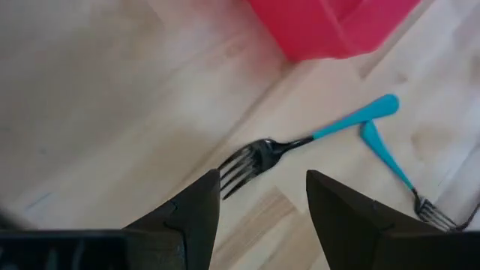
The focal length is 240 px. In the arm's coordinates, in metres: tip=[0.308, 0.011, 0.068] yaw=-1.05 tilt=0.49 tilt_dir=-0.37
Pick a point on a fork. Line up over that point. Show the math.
Fork: at (257, 157)
Going straight down, the gripper lands at: (216, 159)
Error right in the image ≈ 0.032 m
Error up in the image ≈ 0.000 m
Image right, in the arm's axes = (cos(yaw), sin(yaw)) = (cos(-1.05), sin(-1.05)) = (0.498, -0.867)
Image up, in the arm's axes = (-sin(yaw), cos(yaw)) = (0.867, 0.498)
Move = error right × image right + error up × image up = 0.032 × (0.498, -0.867) + 0.000 × (0.867, 0.498) = (0.016, -0.028) m
Target = tip + move = (0.308, 0.011) + (0.016, -0.028) = (0.324, -0.017) m
Length of the move = √(0.016² + (-0.028)²) = 0.032 m
Lined up already (within 0.02 m)? 0.032 ≥ 0.02, so no
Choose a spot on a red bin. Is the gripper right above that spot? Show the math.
Red bin: at (320, 28)
Going straight down, the gripper lands at: (216, 159)
Error right in the image ≈ 0.048 m
Error up in the image ≈ 0.082 m
Image right, in the arm's axes = (cos(yaw), sin(yaw)) = (cos(-1.05), sin(-1.05)) = (0.498, -0.867)
Image up, in the arm's axes = (-sin(yaw), cos(yaw)) = (0.867, 0.498)
Move = error right × image right + error up × image up = 0.048 × (0.498, -0.867) + 0.082 × (0.867, 0.498) = (0.095, -0.001) m
Target = tip + move = (0.308, 0.011) + (0.095, -0.001) = (0.403, 0.010) m
Length of the move = √(0.095² + (-0.001)²) = 0.095 m
Lined up (within 0.02 m)? 0.095 ≥ 0.02, so no
